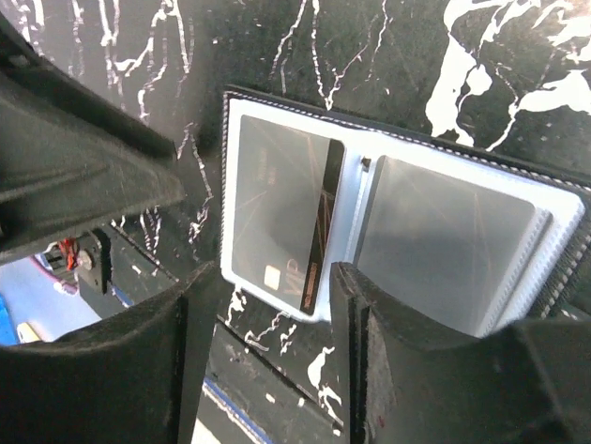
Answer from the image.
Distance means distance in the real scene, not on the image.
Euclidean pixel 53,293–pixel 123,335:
470 millimetres
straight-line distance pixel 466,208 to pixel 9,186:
164 millimetres
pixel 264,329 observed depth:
223 millimetres
